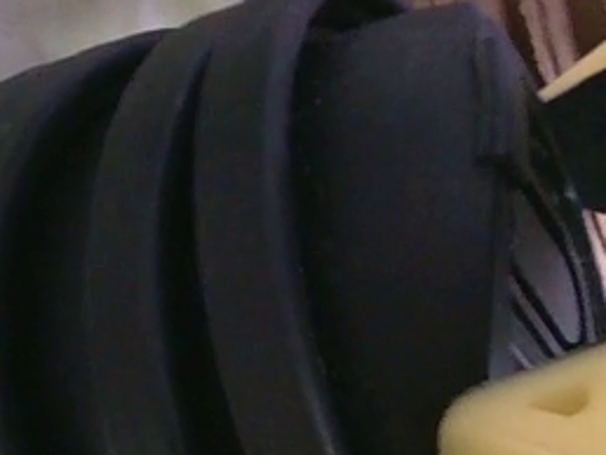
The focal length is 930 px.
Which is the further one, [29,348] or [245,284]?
[29,348]

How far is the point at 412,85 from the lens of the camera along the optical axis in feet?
0.32

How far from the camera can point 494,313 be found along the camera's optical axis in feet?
0.28

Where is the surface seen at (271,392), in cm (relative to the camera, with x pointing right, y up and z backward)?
(-0.3, -1.6, -8.5)

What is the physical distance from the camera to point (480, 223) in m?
0.09

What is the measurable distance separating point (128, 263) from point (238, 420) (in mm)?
20

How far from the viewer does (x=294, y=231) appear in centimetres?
9.1

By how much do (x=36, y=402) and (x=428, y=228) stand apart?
0.170 feet

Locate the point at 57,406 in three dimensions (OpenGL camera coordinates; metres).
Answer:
(-0.029, -0.021, -0.106)

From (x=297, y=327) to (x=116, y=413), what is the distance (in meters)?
0.02

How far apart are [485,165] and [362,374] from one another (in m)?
0.02

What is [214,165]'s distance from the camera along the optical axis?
0.302 ft

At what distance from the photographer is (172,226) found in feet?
0.31

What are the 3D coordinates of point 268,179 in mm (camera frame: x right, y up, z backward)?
(-3, 4, -89)

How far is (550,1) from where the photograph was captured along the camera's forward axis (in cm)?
20.5

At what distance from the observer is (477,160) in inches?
3.54

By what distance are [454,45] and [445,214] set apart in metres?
0.02

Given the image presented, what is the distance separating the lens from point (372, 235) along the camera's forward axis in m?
0.09
